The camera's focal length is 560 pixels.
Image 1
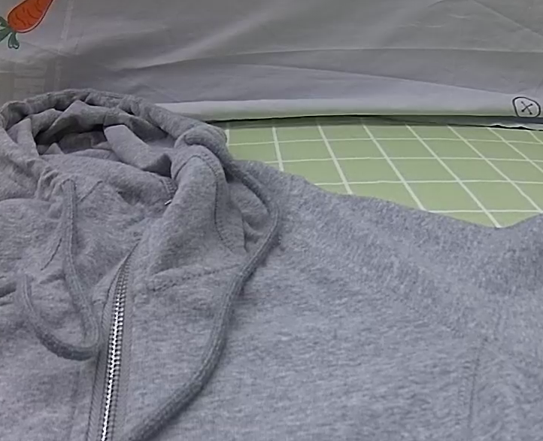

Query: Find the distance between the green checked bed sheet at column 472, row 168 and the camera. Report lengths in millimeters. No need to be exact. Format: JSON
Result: {"estimate_mm": 376}
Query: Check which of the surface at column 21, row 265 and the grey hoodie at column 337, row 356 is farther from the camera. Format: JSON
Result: {"estimate": "surface at column 21, row 265"}
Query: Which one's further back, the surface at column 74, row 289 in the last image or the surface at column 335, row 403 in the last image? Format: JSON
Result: {"estimate": "surface at column 74, row 289 in the last image"}
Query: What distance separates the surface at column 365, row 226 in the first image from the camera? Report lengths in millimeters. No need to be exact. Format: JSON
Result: {"estimate_mm": 254}
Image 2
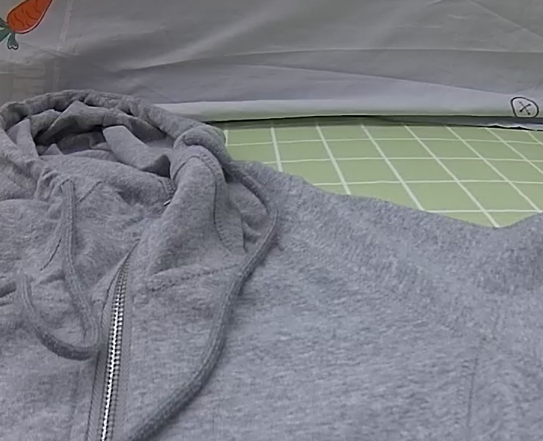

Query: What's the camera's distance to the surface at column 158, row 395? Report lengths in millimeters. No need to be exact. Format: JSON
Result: {"estimate_mm": 180}
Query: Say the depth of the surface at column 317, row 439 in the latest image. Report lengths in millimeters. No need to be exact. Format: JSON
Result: {"estimate_mm": 156}
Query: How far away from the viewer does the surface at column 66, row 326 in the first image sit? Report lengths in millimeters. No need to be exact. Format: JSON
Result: {"estimate_mm": 208}
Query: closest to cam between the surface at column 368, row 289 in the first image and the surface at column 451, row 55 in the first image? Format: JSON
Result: {"estimate": "surface at column 368, row 289 in the first image"}
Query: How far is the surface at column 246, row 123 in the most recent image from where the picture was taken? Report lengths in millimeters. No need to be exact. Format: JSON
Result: {"estimate_mm": 481}
